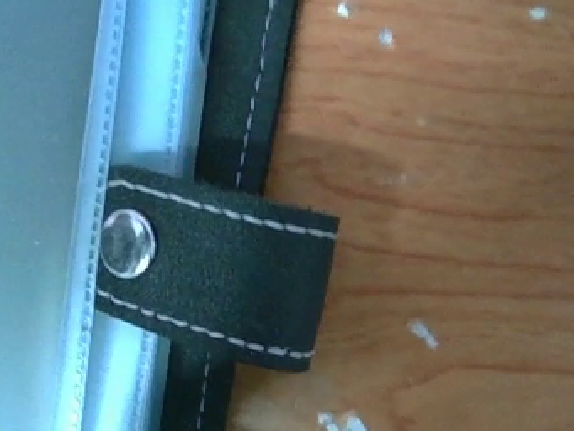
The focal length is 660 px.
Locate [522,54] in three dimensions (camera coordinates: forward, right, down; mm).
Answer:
(96, 32, -22)

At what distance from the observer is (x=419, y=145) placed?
0.10 metres

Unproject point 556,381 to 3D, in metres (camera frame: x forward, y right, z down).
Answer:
(0.095, 0.038, 0.023)

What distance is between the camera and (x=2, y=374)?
3.85 inches

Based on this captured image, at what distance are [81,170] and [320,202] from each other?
0.04 meters

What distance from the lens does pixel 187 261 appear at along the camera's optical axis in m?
0.09

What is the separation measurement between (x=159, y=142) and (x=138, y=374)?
0.04 m

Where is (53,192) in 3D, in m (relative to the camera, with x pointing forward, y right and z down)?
(0.095, -0.035, -0.003)

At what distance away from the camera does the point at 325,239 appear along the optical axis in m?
0.09

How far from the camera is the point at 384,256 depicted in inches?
3.94

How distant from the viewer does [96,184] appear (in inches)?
3.69

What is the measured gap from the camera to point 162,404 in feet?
0.33

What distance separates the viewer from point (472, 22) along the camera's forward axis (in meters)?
0.10

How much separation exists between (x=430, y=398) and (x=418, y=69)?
4.8cm

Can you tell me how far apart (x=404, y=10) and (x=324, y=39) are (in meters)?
0.01

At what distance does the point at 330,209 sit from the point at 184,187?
0.02 metres

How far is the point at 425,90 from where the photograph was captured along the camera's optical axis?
3.89 inches
